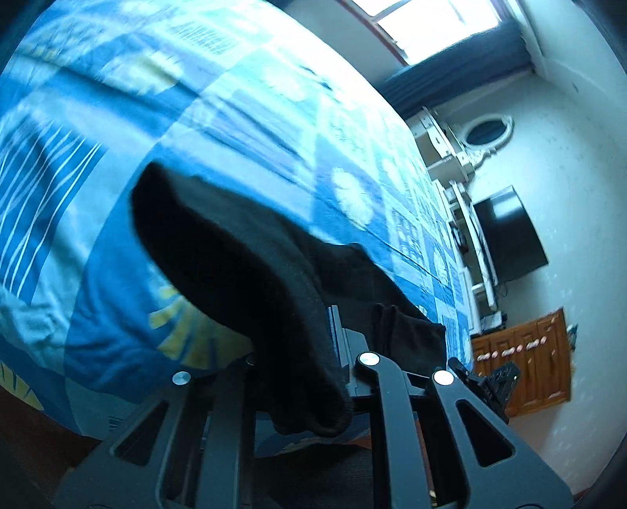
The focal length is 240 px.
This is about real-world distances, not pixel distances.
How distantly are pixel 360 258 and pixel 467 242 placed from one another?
6.493ft

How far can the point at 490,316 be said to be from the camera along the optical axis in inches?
56.76

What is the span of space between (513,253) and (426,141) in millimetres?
1569

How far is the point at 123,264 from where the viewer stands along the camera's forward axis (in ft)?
0.479

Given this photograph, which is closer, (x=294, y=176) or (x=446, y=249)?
(x=294, y=176)

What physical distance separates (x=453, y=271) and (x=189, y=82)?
101.3cm

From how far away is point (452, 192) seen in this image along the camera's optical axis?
2.013 meters

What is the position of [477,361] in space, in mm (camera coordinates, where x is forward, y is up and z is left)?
(1242, -737, -1119)

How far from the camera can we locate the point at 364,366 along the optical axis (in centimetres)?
7.6

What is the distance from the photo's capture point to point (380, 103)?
1.134m

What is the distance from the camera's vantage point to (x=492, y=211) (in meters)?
1.693

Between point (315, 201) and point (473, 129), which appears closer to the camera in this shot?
point (315, 201)

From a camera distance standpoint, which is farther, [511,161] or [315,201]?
[511,161]

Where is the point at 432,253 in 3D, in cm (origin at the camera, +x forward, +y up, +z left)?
(70.5, -0.2, -38.1)

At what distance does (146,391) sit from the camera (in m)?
0.125

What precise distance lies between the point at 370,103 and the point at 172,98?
0.992 m

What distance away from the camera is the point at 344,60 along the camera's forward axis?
1085mm
